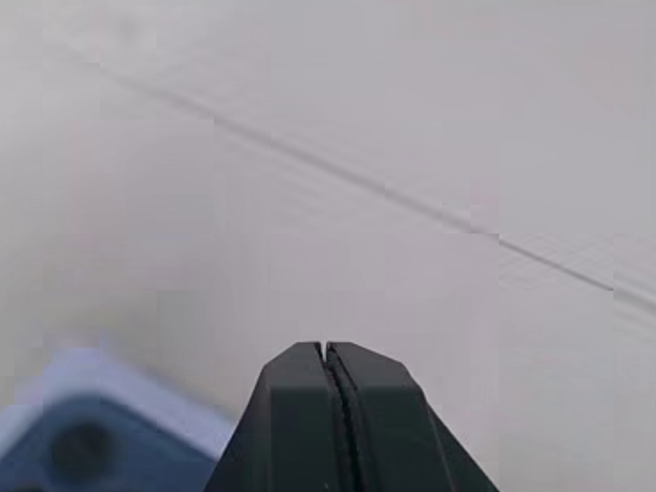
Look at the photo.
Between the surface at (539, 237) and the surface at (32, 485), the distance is 160 mm.
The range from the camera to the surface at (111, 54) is 282 mm.
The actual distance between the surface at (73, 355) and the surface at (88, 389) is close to 12 mm.
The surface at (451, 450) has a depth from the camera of 71 mm.
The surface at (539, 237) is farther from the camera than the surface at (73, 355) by 43 mm.
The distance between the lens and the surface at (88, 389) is 173 mm.
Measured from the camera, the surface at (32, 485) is 153 mm away.
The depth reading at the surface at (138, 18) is 300 mm.
